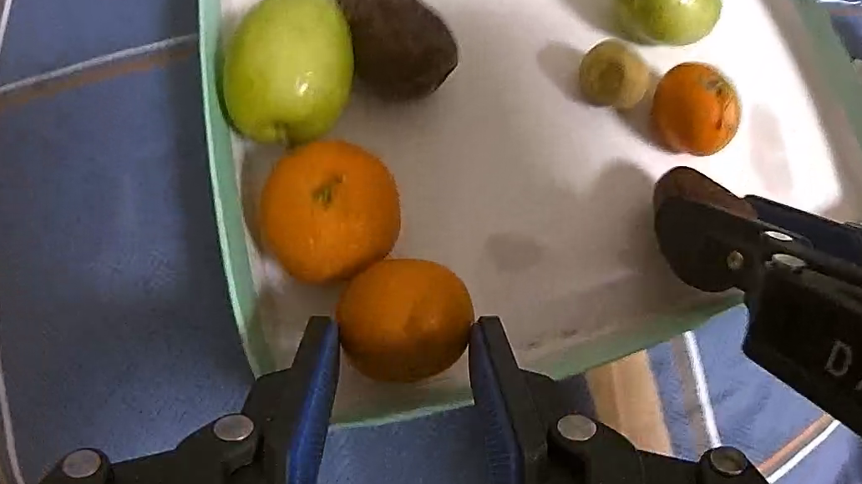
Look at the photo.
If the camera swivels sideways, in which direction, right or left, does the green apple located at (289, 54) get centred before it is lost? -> left
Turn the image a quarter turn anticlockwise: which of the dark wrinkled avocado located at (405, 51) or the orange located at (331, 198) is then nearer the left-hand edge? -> the dark wrinkled avocado
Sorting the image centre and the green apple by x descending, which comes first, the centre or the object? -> the centre
